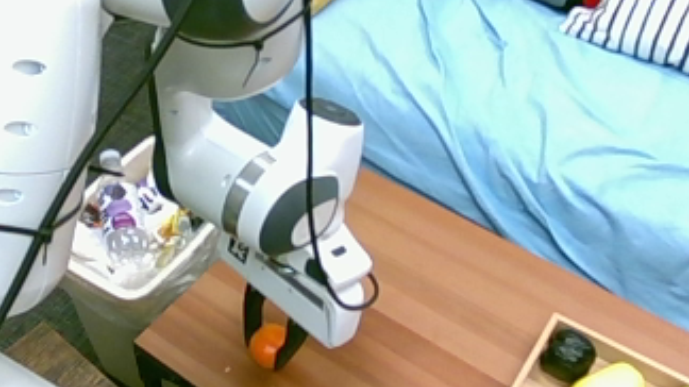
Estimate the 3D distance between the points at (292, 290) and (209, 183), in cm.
20.2
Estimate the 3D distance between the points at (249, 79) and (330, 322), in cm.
37.9
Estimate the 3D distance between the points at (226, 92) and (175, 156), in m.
0.186
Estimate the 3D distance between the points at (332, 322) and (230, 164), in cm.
22.4
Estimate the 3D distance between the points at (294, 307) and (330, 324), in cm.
5.7
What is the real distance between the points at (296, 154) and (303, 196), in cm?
4.8
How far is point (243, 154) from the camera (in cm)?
82.0
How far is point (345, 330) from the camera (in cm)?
93.2
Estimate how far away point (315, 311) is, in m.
0.941
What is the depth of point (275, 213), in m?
0.791
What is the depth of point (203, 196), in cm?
82.9
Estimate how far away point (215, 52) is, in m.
0.613
